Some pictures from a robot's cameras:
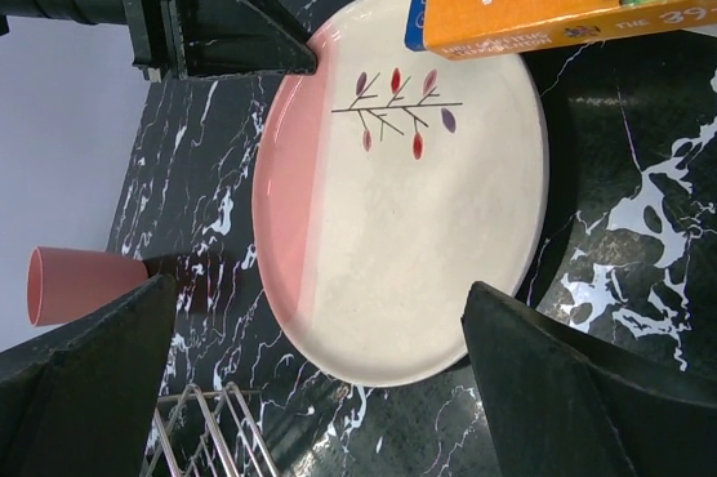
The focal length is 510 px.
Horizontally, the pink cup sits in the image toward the left.
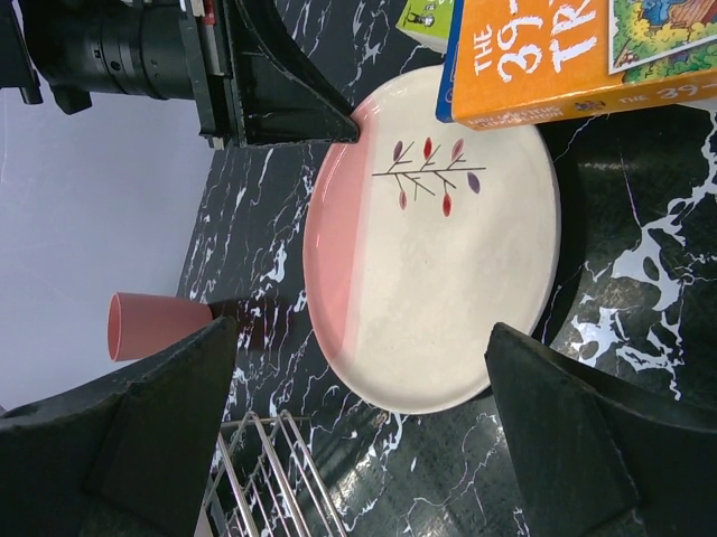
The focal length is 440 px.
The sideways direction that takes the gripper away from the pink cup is right.
